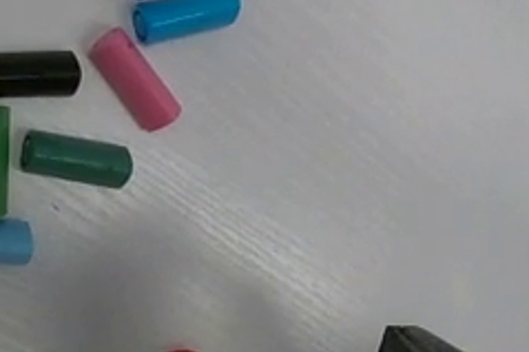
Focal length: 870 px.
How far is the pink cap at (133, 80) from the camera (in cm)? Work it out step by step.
Actual size ≈ 3.1 cm
Edges: (102, 38), (167, 125)
Apparent size = √((167 - 102)² + (125 - 38)²) = 109 px
Distance from the camera = focal length · actual size / apparent size = 870 · 3.1 / 109 = 24.7 cm
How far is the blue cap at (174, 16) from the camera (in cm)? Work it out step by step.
Actual size ≈ 3.2 cm
Edges: (133, 25), (239, 2)
Apparent size = √((239 - 133)² + (25 - 2)²) = 108 px
Distance from the camera = focal length · actual size / apparent size = 870 · 3.2 / 108 = 25.8 cm
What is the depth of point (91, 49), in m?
0.245
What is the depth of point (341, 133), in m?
0.289
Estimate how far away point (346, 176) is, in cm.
29.2
